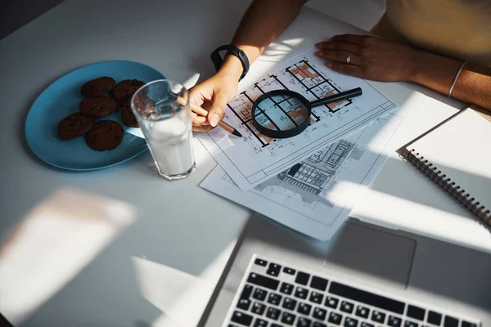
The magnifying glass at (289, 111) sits 104 cm from the camera.
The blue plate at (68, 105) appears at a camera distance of 106 cm.
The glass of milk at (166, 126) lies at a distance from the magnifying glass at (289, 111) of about 21 cm.
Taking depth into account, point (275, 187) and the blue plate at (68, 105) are 35 cm apart.
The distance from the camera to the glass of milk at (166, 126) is 92 cm.
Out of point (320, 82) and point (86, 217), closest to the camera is point (86, 217).
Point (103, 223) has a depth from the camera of 93 cm.
